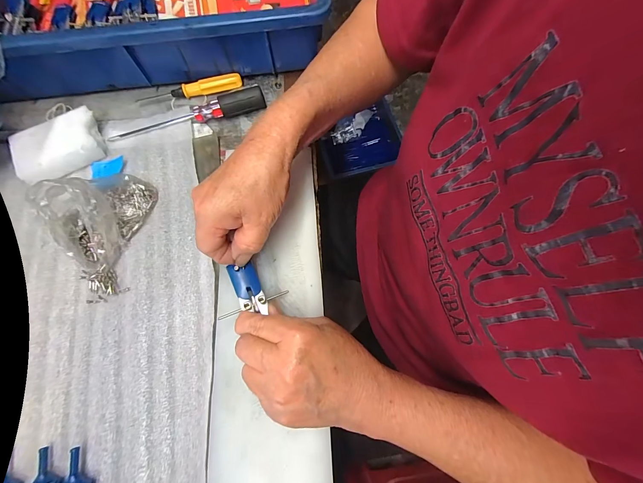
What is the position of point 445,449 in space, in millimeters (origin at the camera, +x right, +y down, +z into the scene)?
(83, 139, 192)

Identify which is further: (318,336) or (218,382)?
(218,382)

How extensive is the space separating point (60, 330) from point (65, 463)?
0.102 m

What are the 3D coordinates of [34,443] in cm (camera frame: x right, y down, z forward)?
(-22.2, 15.7, 22.3)

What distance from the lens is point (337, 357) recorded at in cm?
19.7

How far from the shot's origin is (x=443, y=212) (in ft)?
0.644

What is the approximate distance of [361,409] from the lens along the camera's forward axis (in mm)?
198

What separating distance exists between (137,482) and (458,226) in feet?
0.976

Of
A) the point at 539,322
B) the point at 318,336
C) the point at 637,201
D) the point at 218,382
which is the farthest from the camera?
the point at 218,382

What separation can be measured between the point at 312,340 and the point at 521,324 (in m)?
0.125

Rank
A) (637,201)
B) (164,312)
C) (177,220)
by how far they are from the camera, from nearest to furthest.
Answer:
(637,201), (164,312), (177,220)

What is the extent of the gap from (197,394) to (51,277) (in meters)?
0.181

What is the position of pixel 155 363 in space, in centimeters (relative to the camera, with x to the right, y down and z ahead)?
(-14.1, 10.3, 24.4)

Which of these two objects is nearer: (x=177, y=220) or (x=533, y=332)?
(x=533, y=332)

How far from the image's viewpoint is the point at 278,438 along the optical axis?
8.49 inches

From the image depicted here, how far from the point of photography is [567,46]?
0.408 feet

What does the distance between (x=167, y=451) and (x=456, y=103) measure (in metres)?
0.324

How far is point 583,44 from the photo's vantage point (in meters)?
0.120

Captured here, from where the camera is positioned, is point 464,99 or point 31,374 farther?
point 31,374

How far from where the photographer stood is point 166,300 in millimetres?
261

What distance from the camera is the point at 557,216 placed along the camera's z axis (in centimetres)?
13.7

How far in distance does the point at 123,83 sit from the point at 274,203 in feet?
0.942

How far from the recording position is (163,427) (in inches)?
8.95
